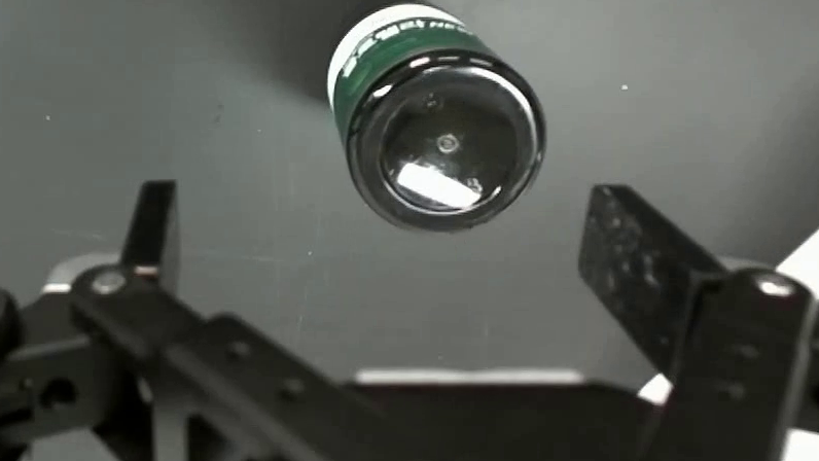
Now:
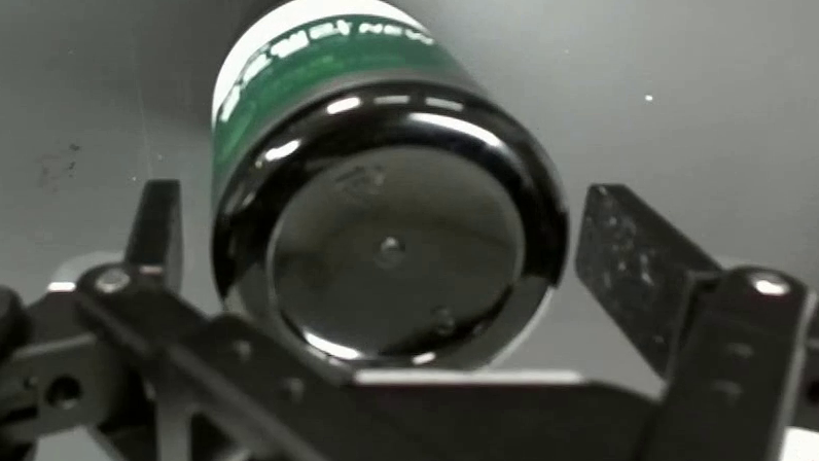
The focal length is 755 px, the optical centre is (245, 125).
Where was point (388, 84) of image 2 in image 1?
[446, 51]
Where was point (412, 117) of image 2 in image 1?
[461, 69]
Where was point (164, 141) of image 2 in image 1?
[280, 108]
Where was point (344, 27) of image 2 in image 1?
[420, 23]
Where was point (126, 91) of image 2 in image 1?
[257, 71]
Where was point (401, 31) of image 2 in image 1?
[454, 27]
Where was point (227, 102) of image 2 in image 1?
[346, 66]
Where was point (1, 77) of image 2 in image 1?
[173, 59]
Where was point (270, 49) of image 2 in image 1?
[374, 36]
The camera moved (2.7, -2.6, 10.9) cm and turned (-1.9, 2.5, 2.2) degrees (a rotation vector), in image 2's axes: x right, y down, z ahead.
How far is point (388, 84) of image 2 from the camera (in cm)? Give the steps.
Match in image 1: (446, 51)
Lens distortion: small
With the camera's turn undone = (446, 51) rotated by (1.9, -2.5, -2.2) degrees = (408, 20)
Disparity in y = 20 − 84 = -64 px
Pixels from centre = 20 − 125 = -105 px
Depth = (focal length × move down − pixels from centre × move ahead) / disparity = (755 × (-2.6) − (-105) × 10.9) / (-64) = (-1963 − (-1144.5)) / (-64) = -818.5 / (-64) = 12.8 cm
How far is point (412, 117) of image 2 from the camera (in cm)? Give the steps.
Match in image 1: (461, 69)
Lens distortion: small
With the camera's turn undone = (461, 69) rotated by (1.9, -2.5, -2.2) degrees = (424, 37)
Disparity in y = 37 − 117 = -80 px
Pixels from centre = 37 − 125 = -88 px
Depth = (focal length × move down − pixels from centre × move ahead) / disparity = (755 × (-2.6) − (-88) × 10.9) / (-80) = (-1963 − (-959.2)) / (-80) = -1003.8 / (-80) = 12.5 cm
